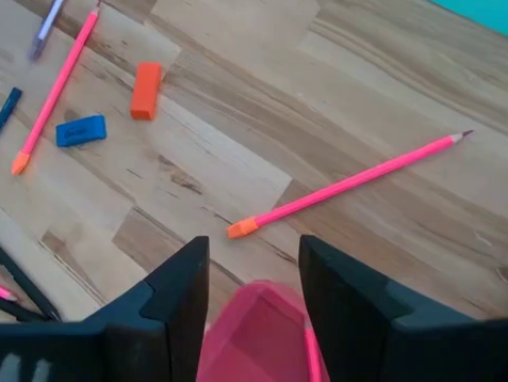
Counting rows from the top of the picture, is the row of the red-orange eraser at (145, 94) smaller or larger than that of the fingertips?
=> smaller
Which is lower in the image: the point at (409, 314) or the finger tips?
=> the point at (409, 314)
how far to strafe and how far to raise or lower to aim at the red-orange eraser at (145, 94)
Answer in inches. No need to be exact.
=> left 3 / up 1
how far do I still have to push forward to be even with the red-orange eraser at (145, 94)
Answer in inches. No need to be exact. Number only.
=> 9
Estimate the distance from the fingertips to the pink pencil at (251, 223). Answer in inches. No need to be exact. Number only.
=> 6
